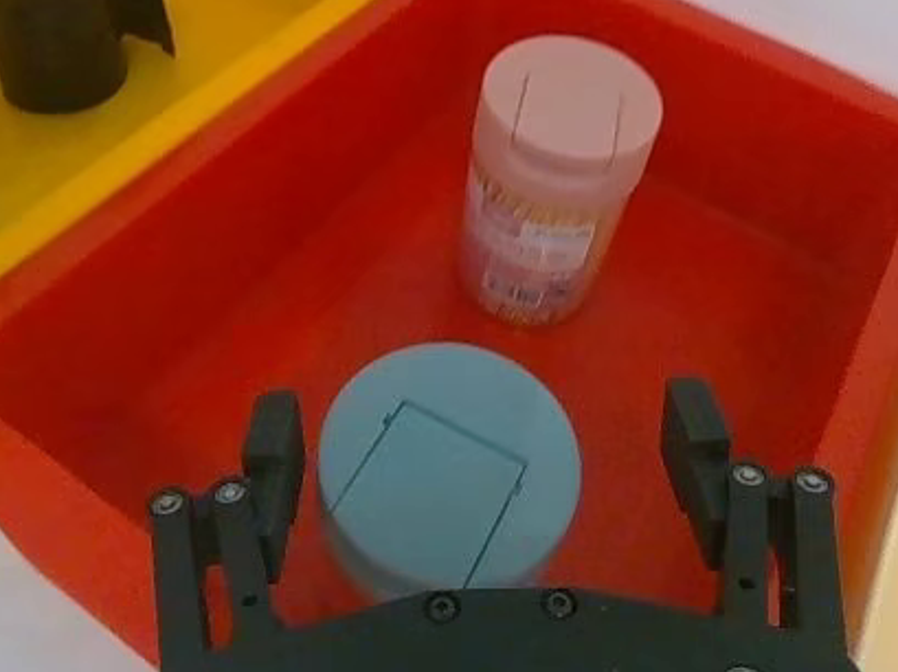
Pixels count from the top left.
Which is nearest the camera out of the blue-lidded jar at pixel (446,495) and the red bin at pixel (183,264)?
the blue-lidded jar
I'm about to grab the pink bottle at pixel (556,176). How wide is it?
about 0.045 metres
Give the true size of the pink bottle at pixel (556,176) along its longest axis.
about 0.089 metres
